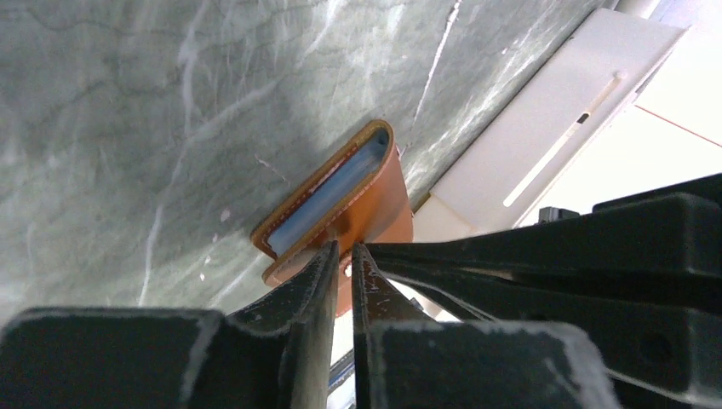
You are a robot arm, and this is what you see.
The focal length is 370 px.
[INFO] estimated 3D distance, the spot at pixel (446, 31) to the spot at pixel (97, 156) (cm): 13.1
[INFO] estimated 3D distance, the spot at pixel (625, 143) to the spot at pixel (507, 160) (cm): 40.3
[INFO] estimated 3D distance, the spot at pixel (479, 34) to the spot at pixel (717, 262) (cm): 12.8
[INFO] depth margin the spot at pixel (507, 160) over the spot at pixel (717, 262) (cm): 15.9
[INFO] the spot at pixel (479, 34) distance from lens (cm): 17.1
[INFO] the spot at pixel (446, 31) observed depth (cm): 14.9
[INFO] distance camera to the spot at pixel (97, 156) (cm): 8.2
